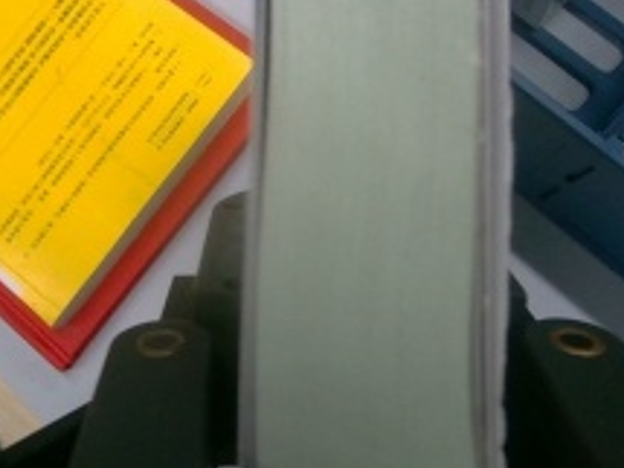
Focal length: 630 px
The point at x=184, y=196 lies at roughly 28.8 cm from the camera.
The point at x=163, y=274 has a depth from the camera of 29.4 cm.
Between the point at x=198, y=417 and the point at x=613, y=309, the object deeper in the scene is the point at x=613, y=309.
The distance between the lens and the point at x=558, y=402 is 6.7 cm.
